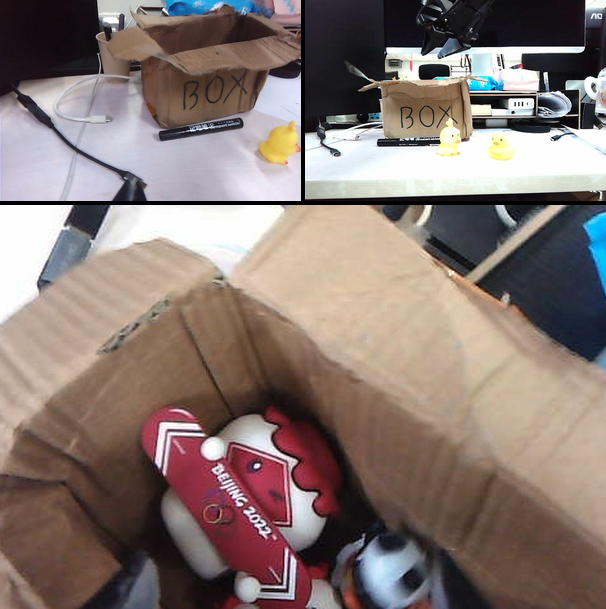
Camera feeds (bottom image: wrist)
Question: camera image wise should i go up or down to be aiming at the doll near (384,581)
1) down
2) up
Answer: 1) down

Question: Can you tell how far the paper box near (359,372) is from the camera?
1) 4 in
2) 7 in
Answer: 2) 7 in

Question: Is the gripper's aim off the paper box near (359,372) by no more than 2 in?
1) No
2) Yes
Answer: 2) Yes

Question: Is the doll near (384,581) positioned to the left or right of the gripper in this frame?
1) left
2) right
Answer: 2) right

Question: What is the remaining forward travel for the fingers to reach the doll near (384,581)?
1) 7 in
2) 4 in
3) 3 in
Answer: 3) 3 in

